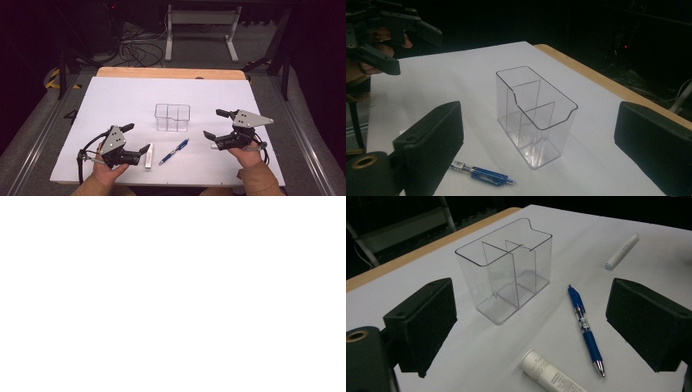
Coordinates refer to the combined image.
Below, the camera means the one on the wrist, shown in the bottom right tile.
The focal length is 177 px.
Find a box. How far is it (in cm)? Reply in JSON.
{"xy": [507, 287], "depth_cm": 22.7}
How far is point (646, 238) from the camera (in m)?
0.391
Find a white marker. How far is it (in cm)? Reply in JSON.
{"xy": [622, 251], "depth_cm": 34.6}
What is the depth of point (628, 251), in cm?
35.8
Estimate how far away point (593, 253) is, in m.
0.368
